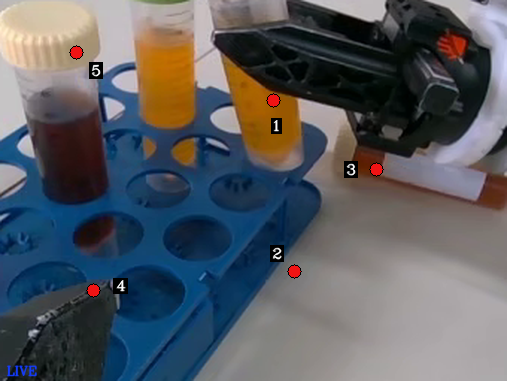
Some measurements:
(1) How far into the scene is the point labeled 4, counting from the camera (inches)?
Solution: 4 inches
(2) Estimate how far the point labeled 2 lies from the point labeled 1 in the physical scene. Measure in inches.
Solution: 3 inches
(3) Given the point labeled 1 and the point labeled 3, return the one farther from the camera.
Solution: the point labeled 3
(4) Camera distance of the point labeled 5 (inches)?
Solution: 8 inches
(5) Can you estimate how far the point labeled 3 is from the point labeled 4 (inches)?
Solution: 10 inches
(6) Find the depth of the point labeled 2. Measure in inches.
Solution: 11 inches
